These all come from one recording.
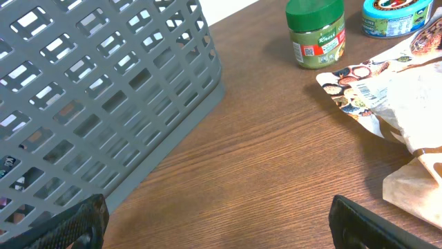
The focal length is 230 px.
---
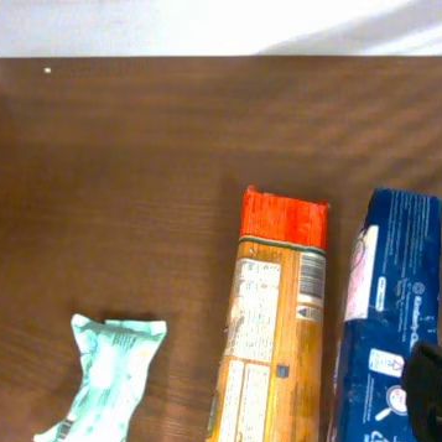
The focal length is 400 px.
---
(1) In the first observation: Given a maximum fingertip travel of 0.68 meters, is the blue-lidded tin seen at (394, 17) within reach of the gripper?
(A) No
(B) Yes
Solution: B
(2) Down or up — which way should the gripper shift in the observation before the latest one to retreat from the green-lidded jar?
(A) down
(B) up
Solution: A
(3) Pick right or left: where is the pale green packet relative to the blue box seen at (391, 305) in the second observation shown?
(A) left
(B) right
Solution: A
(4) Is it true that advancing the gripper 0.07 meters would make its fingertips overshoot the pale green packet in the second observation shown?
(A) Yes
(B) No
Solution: B
